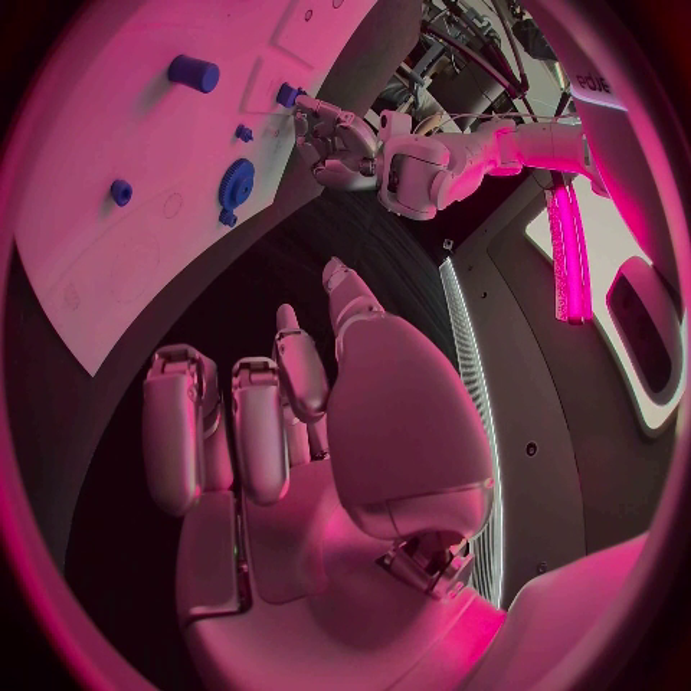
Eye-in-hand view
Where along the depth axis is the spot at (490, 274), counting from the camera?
1.712 m.

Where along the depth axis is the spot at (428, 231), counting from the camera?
2.492 m.

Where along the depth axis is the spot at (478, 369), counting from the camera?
1.439 m.

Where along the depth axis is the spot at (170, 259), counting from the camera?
0.175 m.

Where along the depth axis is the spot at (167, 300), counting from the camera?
0.215 m.

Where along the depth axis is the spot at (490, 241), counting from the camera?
1.872 m.

